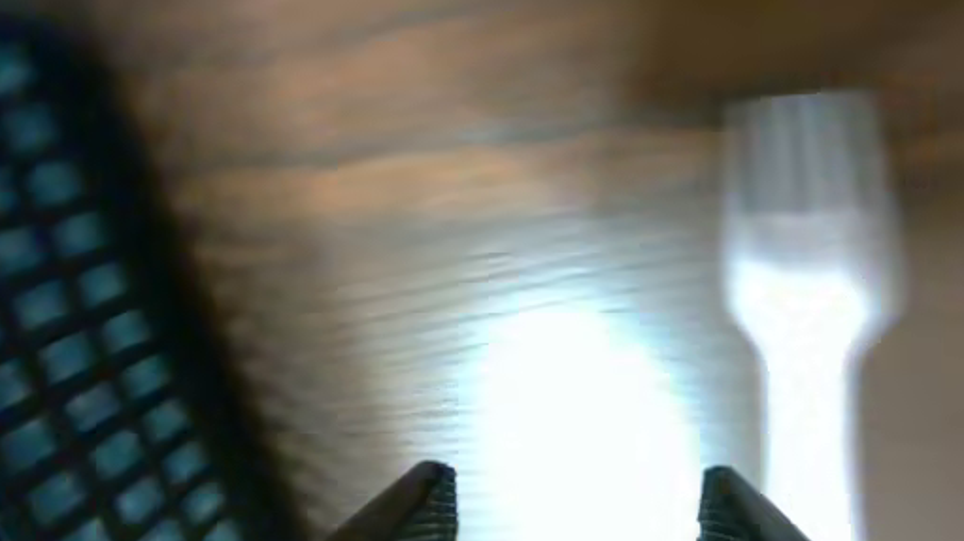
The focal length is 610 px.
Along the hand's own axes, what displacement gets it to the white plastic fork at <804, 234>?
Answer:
5.1 centimetres to the right; 2.6 centimetres up; 5.7 centimetres forward
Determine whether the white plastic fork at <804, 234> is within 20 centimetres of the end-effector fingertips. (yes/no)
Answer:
yes
